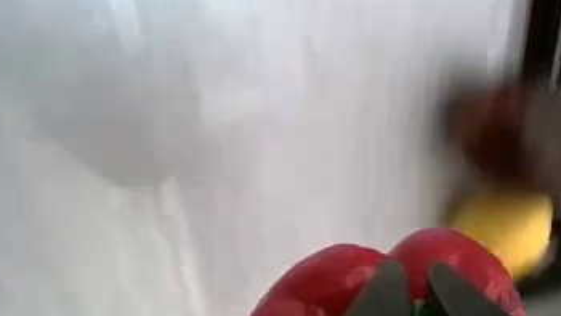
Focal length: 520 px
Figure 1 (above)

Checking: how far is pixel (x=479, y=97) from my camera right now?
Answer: approx. 24.9 cm
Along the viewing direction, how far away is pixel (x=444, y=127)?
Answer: approx. 28.3 cm
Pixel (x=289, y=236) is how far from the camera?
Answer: approx. 25.5 cm
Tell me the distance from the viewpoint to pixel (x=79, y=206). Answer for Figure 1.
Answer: approx. 19.9 cm
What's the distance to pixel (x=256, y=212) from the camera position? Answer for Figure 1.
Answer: approx. 24.0 cm
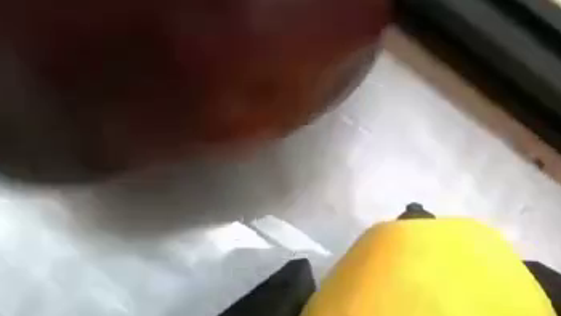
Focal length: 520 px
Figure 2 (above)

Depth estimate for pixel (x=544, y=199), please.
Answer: approx. 11.9 cm
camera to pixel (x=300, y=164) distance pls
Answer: approx. 12.0 cm
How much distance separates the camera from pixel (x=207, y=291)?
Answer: approx. 11.2 cm
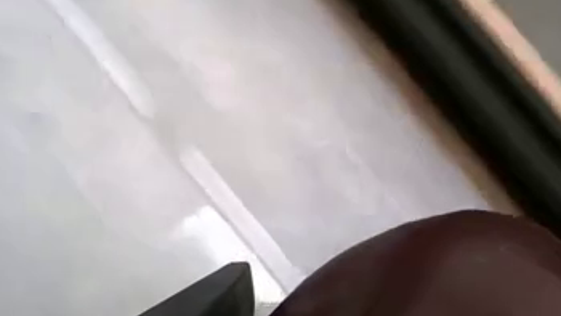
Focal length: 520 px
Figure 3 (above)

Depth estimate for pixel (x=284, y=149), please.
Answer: approx. 15.8 cm
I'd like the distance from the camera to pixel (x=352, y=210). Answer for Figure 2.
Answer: approx. 11.7 cm
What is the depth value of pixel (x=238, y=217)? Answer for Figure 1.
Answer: approx. 23.5 cm
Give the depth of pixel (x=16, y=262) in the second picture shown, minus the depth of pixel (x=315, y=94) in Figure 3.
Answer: -5.2 cm
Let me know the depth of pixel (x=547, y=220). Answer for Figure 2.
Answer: approx. 11.7 cm
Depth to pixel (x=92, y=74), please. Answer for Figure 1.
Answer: approx. 18.6 cm
